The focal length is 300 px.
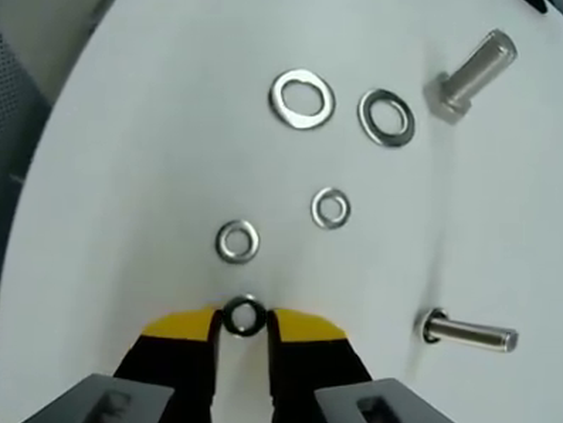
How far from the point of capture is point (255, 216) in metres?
0.135

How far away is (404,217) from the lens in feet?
0.479

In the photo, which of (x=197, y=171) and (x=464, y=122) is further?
(x=464, y=122)

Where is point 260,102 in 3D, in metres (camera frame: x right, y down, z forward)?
(-0.010, -0.055, 0.146)

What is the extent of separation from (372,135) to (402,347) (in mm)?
110

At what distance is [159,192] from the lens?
0.130m

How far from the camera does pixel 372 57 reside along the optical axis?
0.163 metres

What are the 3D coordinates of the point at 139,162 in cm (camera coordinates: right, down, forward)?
(-6.8, -2.3, 13.1)

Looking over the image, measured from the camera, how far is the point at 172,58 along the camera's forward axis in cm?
14.4

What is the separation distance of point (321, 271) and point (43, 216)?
141 millimetres

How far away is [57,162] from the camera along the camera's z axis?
0.124m

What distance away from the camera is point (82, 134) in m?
0.129

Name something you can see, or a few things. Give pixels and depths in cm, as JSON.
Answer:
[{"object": "small washer", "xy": [236, 318], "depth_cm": 12.6}]

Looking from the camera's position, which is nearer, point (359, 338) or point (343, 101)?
point (359, 338)

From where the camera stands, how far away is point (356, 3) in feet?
0.566

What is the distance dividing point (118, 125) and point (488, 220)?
220mm

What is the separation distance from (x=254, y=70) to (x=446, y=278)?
0.505ft

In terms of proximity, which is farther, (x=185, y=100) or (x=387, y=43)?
(x=387, y=43)
